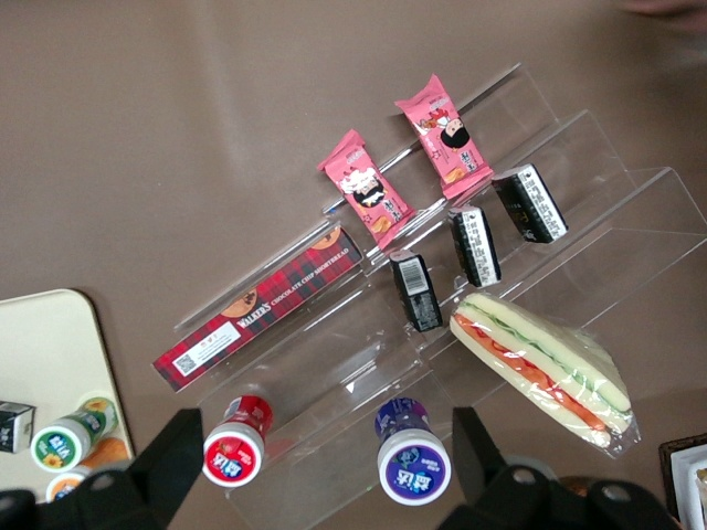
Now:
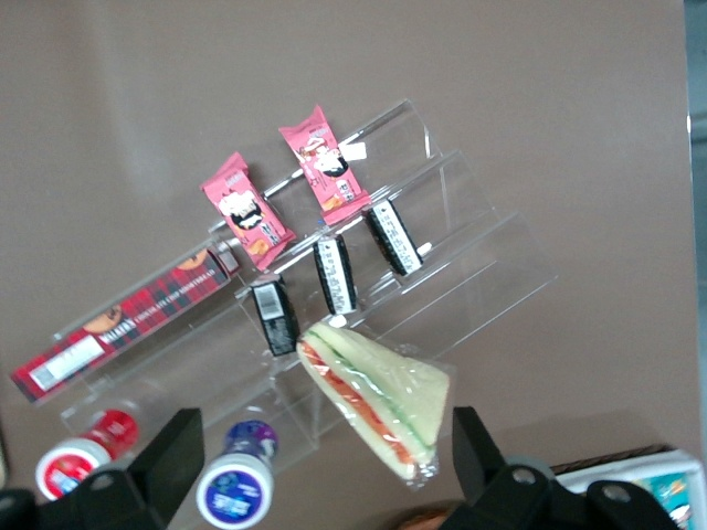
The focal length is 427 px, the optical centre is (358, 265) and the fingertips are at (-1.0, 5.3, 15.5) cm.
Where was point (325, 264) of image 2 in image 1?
[469, 234]
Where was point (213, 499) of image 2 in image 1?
[397, 475]
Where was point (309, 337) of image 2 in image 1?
[465, 308]
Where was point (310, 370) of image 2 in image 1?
[469, 342]
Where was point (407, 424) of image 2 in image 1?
[594, 390]
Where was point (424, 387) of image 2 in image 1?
[594, 353]
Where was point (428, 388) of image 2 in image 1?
[597, 354]
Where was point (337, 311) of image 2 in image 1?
[482, 283]
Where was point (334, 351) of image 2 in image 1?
[497, 321]
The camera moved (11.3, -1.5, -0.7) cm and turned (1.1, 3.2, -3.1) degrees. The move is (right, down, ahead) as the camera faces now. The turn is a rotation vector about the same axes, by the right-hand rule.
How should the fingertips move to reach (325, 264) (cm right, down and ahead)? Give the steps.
Match in image 1: (469, 234)
Lens distortion: small
Without the rotation = (469, 234) rotated by (-1.1, -3.2, 3.1) degrees = (445, 248)
Disparity in x = 445 − 325 = 120 px
Pixels from centre = 445 − 358 = 87 px
Depth = (focal length × move right − pixels from centre × move ahead) ÷ disparity = (427 × 11.3 − 87 × (-0.7)) ÷ 120 = (4825.1 − (-60.9)) ÷ 120 = 4886 ÷ 120 = 40.7 cm
Right of the camera = (x − centre x) × depth ÷ focal length = (325 − 358) × 40.7 ÷ 427 = -3.1 cm
Down from the camera = (y − centre y) × depth ÷ focal length = (264 − 265) × 40.7 ÷ 427 = -0.1 cm
Offset = (right, down, depth) − fingertips = (-3.1, -0.1, 40.7) − (-1.0, 5.3, 15.5) = (-2.1, -5.4, 25.2) cm
Between the fingers? no
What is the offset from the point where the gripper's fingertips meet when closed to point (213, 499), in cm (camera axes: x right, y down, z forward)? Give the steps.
Match in image 1: (397, 475)
Lens distortion: small
Without the rotation = (397, 475) rotated by (-1.1, -3.2, 3.1) degrees = (362, 486)
Disparity in x = 362 − 213 = 149 px
Pixels from centre = 362 − 358 = 4 px
Depth = (focal length × move right − pixels from centre × move ahead) ÷ disparity = (427 × 11.3 − 4 × (-0.7)) ÷ 149 = (4825.1 − (-2.8)) ÷ 149 = 4827.9 ÷ 149 = 32.4 cm
Right of the camera ≈ -11.1 cm
Down from the camera ≈ 18.0 cm
Offset = (right, down, depth) − fingertips = (-11.1, 18.0, 32.4) − (-1.0, 5.3, 15.5) = (-10.1, 12.7, 16.9) cm
Between the fingers? no
